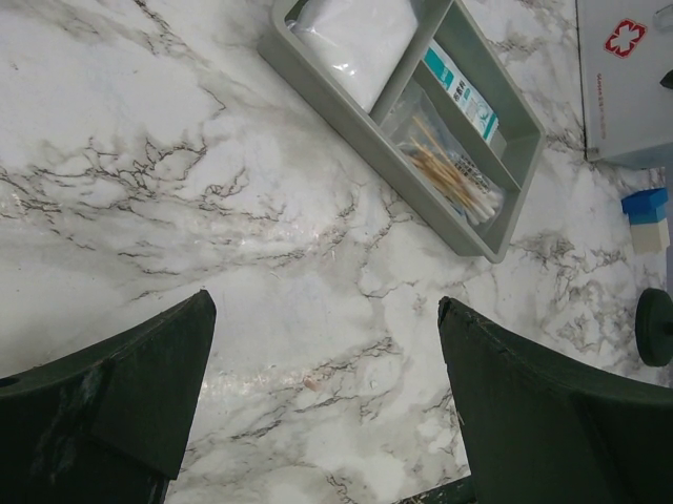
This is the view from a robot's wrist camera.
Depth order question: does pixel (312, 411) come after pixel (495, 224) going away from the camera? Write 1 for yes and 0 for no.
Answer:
0
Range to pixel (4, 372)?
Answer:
170 millimeters
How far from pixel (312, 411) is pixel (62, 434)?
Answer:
198 millimeters
